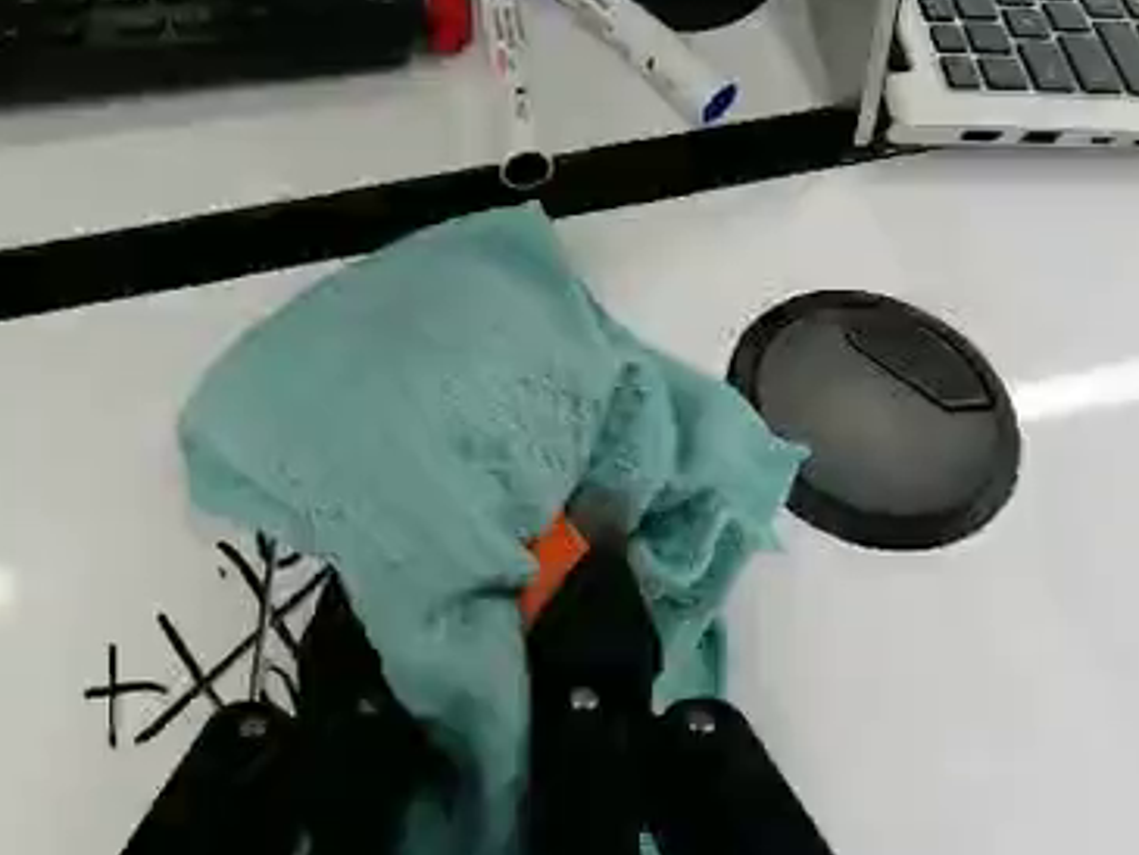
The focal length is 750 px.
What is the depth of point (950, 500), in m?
0.221
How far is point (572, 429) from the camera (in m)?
0.127
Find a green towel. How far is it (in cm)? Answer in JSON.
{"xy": [422, 407], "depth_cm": 11.7}
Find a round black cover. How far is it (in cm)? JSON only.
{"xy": [859, 376], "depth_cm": 23.9}
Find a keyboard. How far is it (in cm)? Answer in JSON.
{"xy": [1040, 1], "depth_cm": 29.5}
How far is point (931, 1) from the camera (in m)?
0.290
